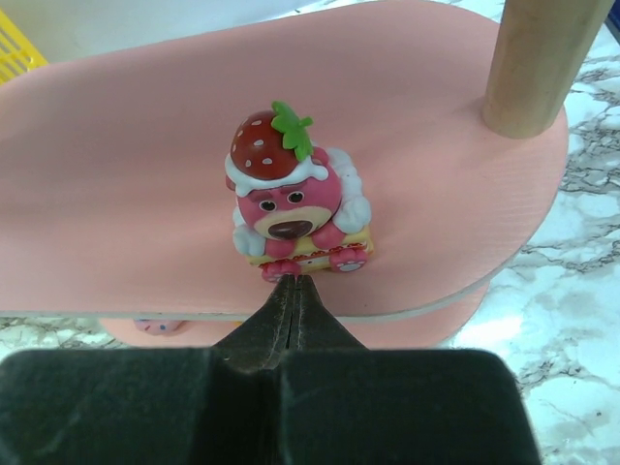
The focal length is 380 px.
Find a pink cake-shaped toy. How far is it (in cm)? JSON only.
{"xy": [302, 212], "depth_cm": 12.5}
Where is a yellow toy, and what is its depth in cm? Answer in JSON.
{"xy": [20, 57], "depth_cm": 40.5}
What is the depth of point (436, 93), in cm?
17.8
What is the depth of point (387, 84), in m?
0.187
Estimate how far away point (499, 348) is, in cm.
30.6
